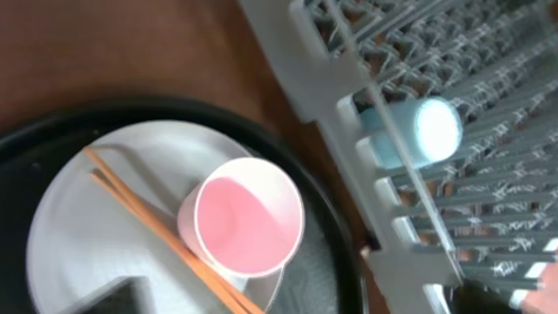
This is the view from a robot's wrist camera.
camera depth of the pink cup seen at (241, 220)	294 mm
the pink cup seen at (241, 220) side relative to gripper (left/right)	left
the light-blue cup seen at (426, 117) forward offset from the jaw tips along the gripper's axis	246 mm
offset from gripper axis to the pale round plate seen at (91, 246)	150 mm to the left and 104 mm down
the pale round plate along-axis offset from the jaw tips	147 mm
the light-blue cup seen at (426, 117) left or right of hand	right
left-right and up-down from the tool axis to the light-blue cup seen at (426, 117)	110 mm to the right and 41 mm down
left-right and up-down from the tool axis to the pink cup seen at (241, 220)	45 mm to the left and 98 mm down
